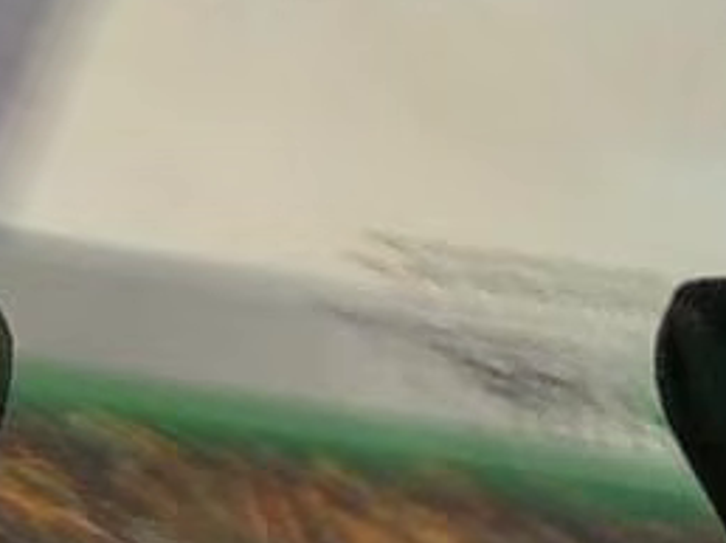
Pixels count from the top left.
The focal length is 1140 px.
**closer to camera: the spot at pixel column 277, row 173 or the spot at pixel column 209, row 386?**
The spot at pixel column 209, row 386

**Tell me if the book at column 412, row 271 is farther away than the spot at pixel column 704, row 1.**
No

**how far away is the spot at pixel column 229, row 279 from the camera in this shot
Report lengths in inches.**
About 10.0 in

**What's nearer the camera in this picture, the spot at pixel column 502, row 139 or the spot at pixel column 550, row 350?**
The spot at pixel column 550, row 350

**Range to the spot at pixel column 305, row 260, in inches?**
About 10.2 in

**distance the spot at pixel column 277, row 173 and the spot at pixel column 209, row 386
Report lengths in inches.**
About 2.5 in

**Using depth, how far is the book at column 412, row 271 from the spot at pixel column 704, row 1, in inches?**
About 5.2 in

